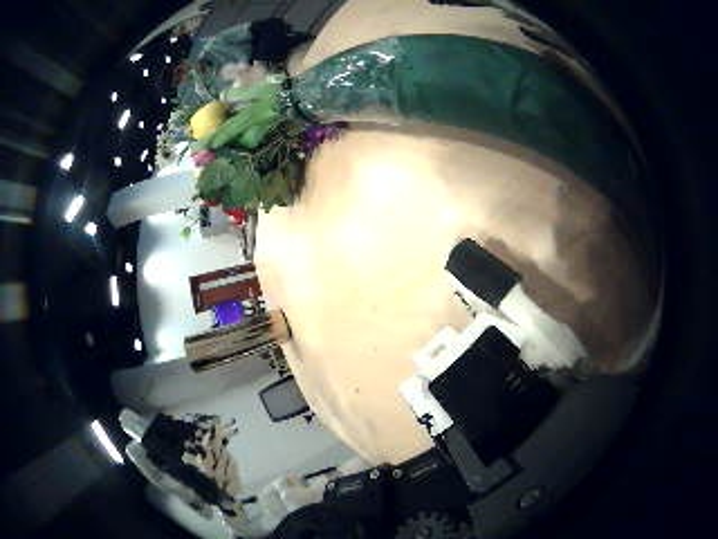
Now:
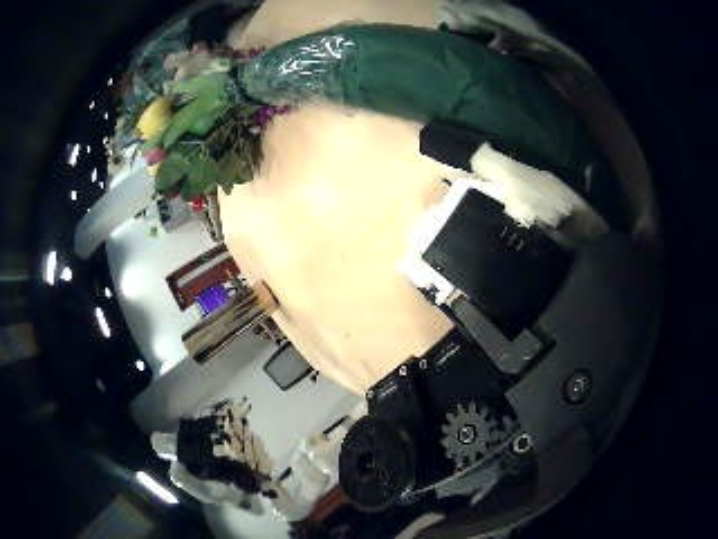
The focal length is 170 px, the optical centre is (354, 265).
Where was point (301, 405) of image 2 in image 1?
[288, 441]
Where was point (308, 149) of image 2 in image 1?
[352, 185]
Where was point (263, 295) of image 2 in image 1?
[279, 324]
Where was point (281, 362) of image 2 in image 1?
[279, 393]
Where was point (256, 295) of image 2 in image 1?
[272, 322]
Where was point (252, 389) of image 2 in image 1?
[242, 409]
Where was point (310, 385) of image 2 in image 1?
[303, 424]
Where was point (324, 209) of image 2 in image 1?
[359, 251]
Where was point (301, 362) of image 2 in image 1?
[299, 399]
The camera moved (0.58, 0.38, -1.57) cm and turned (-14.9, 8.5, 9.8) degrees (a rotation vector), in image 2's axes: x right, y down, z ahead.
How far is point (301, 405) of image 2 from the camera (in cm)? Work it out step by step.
In image 1: (288, 441)
Lens distortion: too large to triangulate
Depth by eye: about 167.5 cm
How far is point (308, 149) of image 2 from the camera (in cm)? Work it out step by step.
In image 1: (352, 185)
Lens distortion: too large to triangulate
Depth by eye: about 12.7 cm
